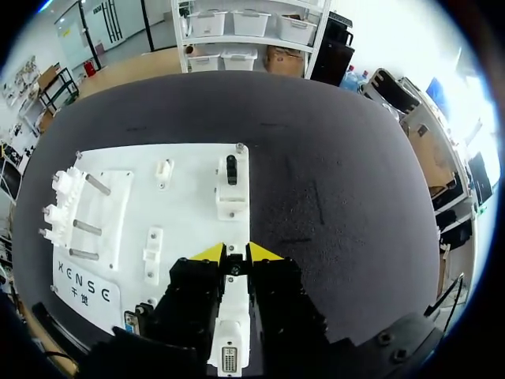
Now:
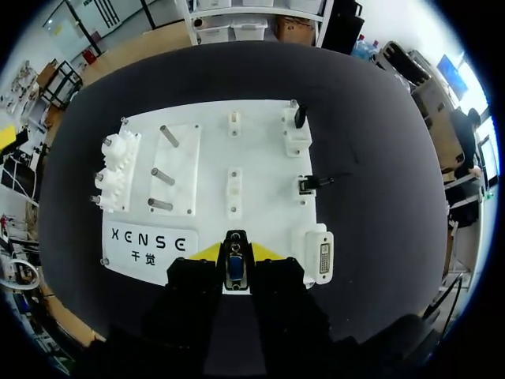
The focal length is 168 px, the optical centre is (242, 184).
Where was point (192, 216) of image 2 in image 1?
[115, 271]
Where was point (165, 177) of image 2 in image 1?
[89, 228]
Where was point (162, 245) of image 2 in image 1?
[92, 290]
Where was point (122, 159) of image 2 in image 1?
[67, 197]
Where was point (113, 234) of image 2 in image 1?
[59, 267]
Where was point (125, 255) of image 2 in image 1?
[67, 288]
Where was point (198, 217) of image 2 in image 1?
[120, 273]
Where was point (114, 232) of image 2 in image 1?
[59, 265]
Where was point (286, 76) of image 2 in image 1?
[244, 114]
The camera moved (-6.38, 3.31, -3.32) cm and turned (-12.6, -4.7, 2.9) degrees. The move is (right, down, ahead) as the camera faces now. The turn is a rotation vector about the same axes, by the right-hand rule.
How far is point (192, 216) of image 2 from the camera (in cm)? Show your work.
Match in image 1: (115, 271)
Lens distortion: too large to triangulate
Estimated depth ≈ 18.4 cm
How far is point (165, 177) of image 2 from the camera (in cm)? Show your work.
Match in image 1: (89, 228)
Lens distortion: too large to triangulate
Estimated depth ≈ 16.5 cm
